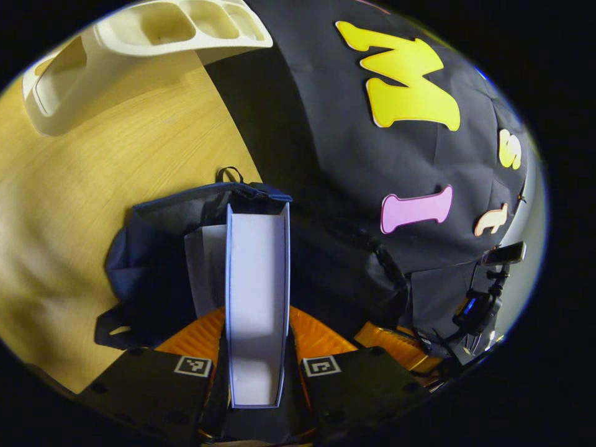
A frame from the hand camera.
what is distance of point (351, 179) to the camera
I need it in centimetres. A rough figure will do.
53 cm.
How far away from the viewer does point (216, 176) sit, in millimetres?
371 mm.
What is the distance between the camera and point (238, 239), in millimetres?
115 mm.
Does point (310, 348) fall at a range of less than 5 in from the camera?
Yes.
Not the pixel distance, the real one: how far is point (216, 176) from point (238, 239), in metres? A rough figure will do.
0.31 m.
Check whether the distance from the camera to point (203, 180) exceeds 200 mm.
Yes.
